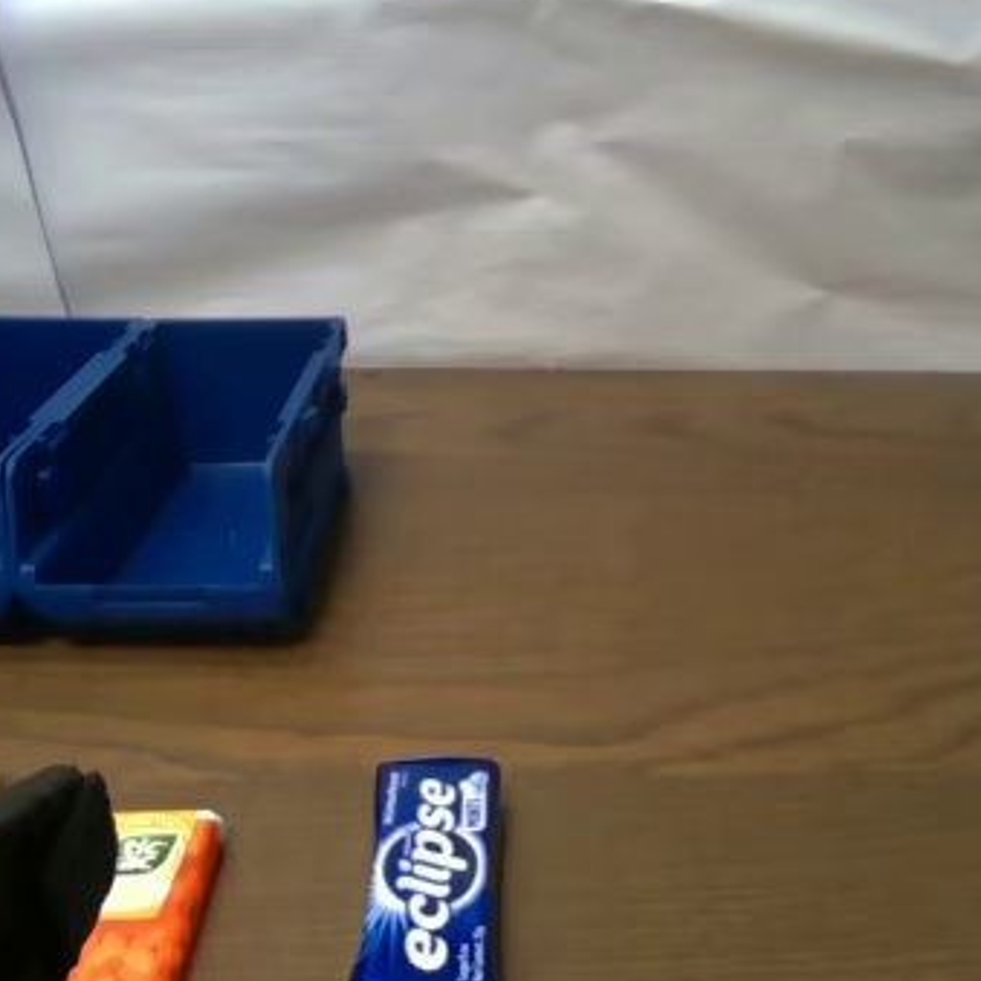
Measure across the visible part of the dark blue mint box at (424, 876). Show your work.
Physical size ≈ 3.5 cm
Opposite edges: (371, 876), (496, 876)
Size in the image = 496 - 371 = 125 px
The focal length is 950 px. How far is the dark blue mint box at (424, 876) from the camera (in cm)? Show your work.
Distance from the camera = focal length * physical size / size in the image = 950 * 3.5 / 125 = 26.6 cm
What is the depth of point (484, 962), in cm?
24.4
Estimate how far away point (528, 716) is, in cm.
35.0
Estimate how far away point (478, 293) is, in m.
0.599
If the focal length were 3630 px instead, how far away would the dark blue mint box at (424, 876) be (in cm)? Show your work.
Distance from the camera = focal length * physical size / size in the image = 3630 * 3.5 / 125 = 101.6 cm
